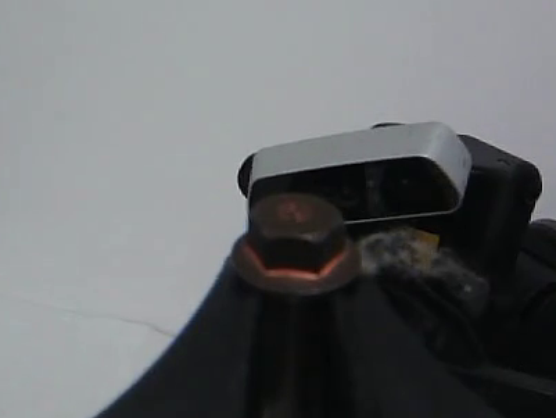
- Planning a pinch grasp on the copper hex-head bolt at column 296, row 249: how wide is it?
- Around 0.017 metres
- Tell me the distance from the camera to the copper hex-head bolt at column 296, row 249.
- Around 0.096 metres
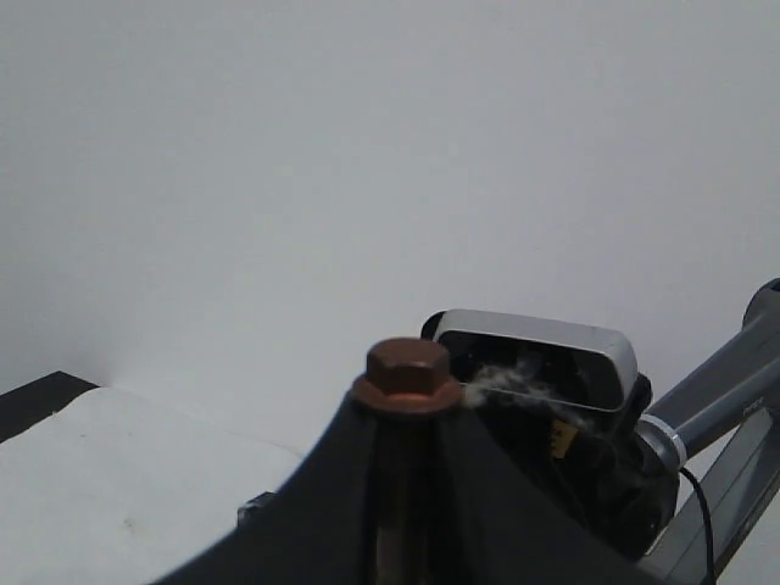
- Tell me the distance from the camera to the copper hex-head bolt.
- Around 0.107 metres
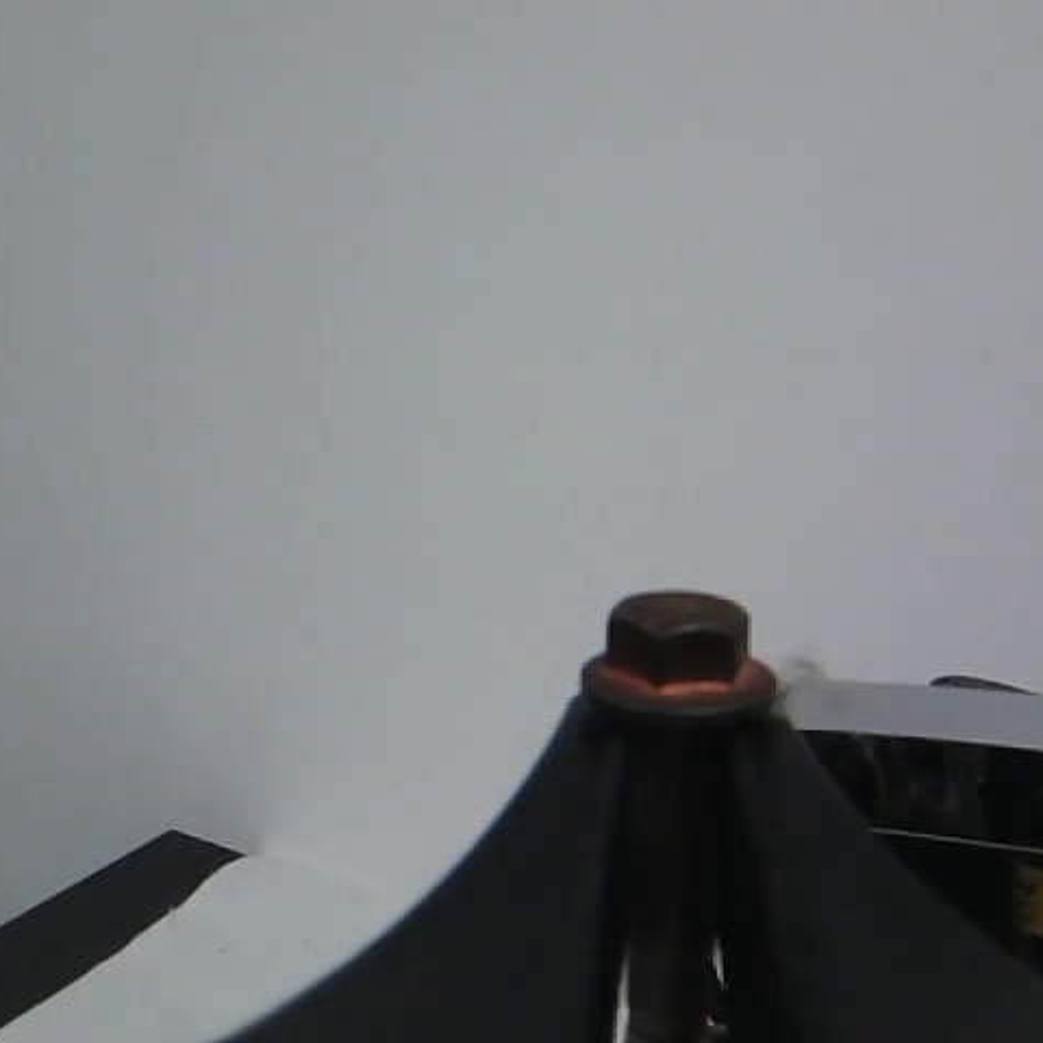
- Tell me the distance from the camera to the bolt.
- Around 0.104 metres
